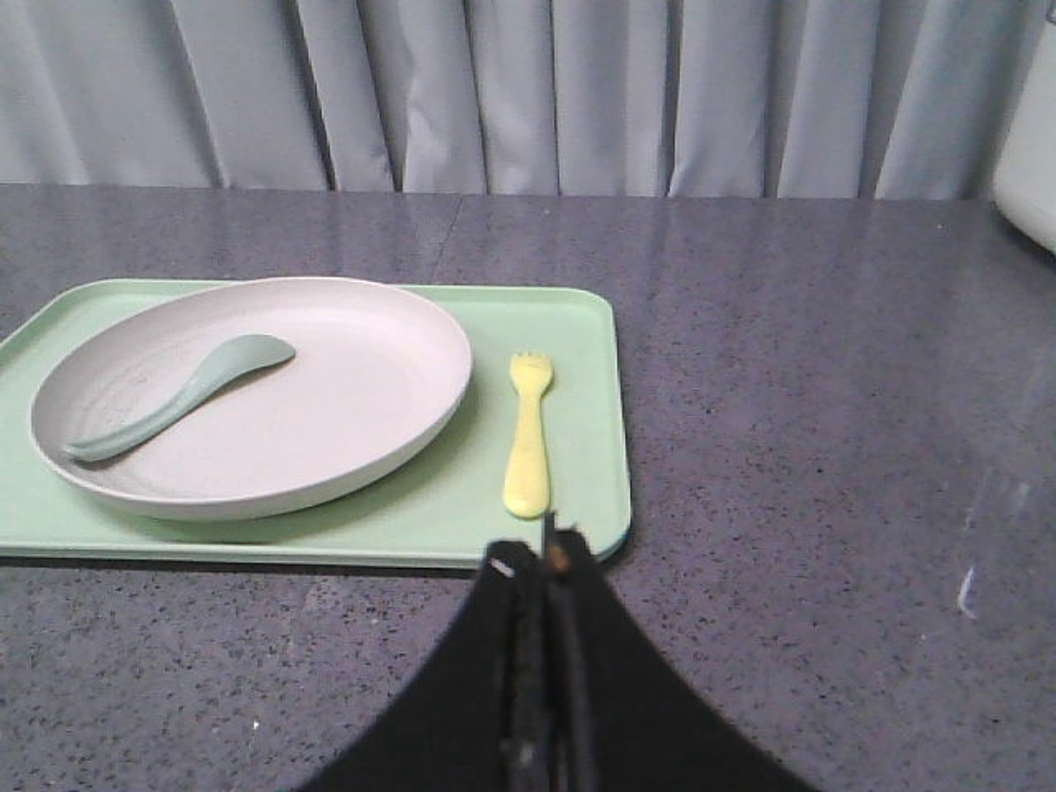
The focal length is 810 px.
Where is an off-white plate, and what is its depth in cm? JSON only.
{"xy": [249, 388], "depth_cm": 46.3}
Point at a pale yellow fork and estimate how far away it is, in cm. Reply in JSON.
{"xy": [528, 436], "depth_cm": 42.6}
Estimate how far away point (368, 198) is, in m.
0.75
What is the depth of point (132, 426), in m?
0.42
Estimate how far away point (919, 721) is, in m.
0.29
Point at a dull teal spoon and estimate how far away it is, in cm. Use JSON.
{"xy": [183, 398], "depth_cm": 44.4}
